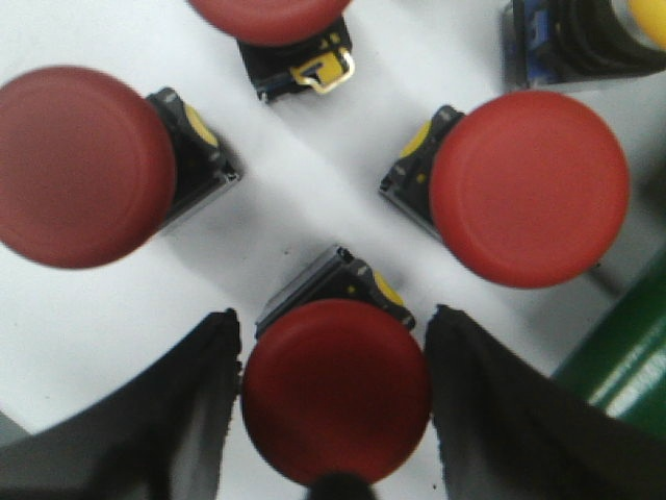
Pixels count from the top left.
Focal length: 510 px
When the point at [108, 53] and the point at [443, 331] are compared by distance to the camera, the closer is the point at [443, 331].
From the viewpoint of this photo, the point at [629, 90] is 17 centimetres away.
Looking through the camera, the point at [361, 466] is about 10 centimetres away.
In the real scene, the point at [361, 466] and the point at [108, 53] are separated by 15 centimetres, point to point.
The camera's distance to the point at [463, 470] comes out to 9 centimetres.
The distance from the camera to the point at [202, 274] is 17 centimetres.
